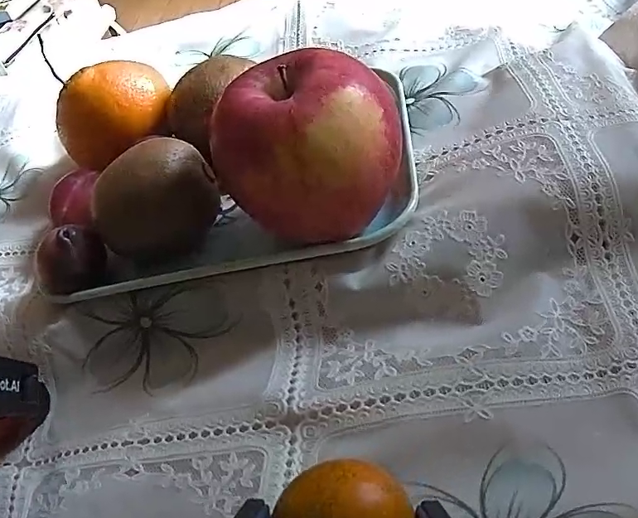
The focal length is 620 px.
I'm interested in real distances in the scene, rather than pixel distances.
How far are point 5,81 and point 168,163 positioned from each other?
41.2 cm

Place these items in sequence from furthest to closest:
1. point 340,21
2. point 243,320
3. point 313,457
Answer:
point 340,21
point 243,320
point 313,457

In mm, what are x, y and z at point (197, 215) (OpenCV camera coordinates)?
(-53, -20, 269)

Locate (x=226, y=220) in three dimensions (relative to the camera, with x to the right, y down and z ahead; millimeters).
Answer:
(-43, -19, 286)

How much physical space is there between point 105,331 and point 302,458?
0.392ft

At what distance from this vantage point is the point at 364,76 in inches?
9.00

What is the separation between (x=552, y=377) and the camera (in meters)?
0.203

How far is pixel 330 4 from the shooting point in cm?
45.5

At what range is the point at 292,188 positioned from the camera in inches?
8.75

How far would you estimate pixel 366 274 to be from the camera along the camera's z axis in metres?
0.247

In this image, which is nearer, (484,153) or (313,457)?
(313,457)

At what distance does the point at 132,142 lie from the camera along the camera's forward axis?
0.316 m

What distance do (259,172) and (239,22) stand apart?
0.318 m

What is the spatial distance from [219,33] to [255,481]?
1.271ft

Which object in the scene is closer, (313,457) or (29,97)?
(313,457)

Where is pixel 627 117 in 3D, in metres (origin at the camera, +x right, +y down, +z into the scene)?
(0.142, -0.071, 0.259)

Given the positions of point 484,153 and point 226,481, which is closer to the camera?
point 226,481

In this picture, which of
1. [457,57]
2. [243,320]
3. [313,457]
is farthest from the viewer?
[457,57]

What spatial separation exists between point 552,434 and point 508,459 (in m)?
0.018

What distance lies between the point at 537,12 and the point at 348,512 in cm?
46.9

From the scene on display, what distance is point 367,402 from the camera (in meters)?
0.216

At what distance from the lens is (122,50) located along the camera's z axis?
1.698 feet

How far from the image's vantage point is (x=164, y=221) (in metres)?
0.264
